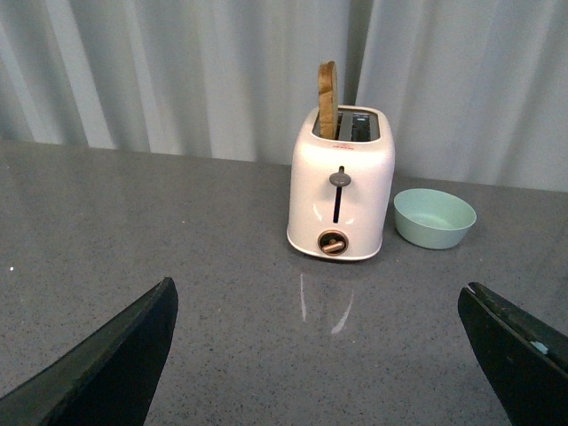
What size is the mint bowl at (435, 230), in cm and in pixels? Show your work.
Physical size ~ 11.1 cm
Edges: (395, 212), (470, 227)
Size in the image = sqrt((470 - 395)**2 + (227 - 212)**2) = 76 px
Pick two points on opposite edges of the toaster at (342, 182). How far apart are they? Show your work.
Physical size ~ 12.1 cm
Edges: (291, 176), (390, 188)
Size in the image = sqrt((390 - 291)**2 + (188 - 176)**2) = 100 px
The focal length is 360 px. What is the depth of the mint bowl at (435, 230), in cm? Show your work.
Depth = focal length * physical size / size in the image = 360 * 11.1 / 76 = 52.6 cm
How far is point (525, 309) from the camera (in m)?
0.43
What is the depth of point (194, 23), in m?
0.65
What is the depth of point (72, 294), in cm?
43.0
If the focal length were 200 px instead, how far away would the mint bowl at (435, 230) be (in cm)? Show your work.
Depth = focal length * physical size / size in the image = 200 * 11.1 / 76 = 29.2 cm
